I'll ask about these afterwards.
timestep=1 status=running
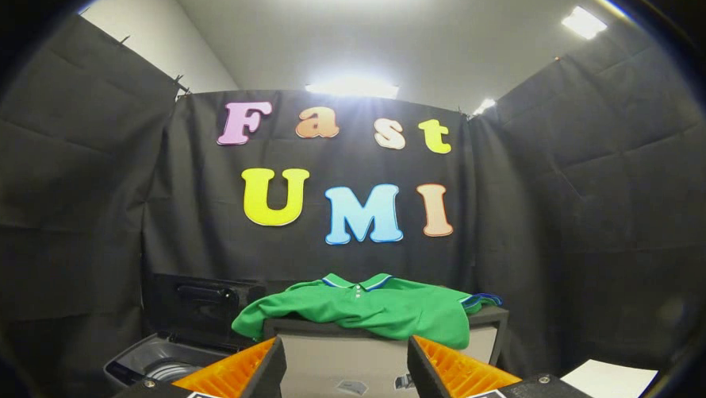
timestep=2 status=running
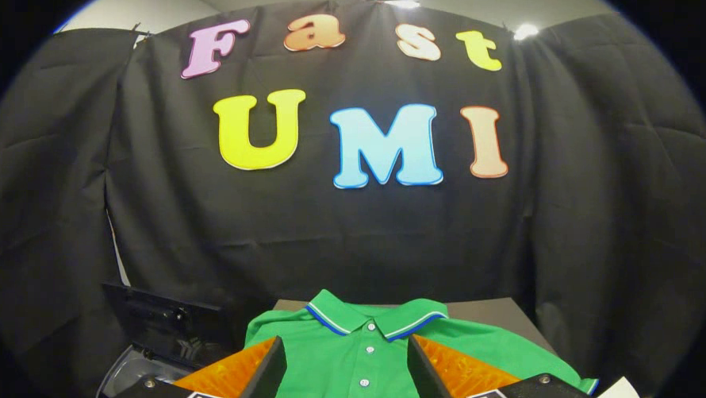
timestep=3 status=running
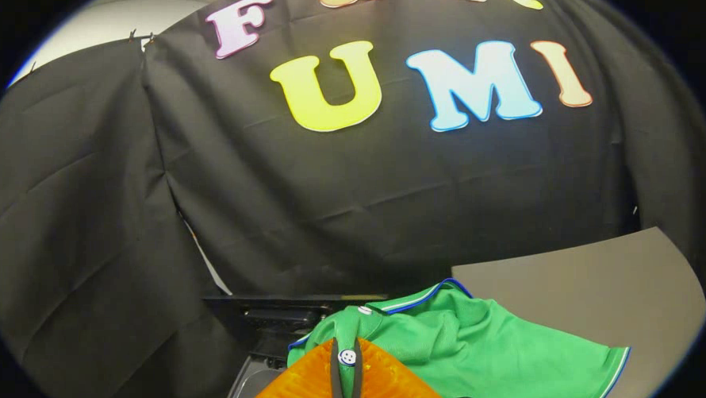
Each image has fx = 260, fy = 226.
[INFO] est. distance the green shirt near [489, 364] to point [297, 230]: 75cm
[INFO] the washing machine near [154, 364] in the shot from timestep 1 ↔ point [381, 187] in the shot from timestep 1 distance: 117cm
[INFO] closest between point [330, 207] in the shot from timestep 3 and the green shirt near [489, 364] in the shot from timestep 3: The green shirt near [489, 364] in the shot from timestep 3
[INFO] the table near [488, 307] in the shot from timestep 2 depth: 30cm
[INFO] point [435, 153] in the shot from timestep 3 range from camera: 72cm
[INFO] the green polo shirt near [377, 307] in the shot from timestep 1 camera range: 34cm
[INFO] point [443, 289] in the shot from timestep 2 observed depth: 81cm
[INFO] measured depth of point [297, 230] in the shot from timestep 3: 80cm
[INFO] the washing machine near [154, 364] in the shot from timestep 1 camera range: 38cm
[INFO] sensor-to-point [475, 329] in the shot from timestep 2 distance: 23cm
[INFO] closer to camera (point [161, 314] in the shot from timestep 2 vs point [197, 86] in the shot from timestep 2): Point [161, 314] in the shot from timestep 2
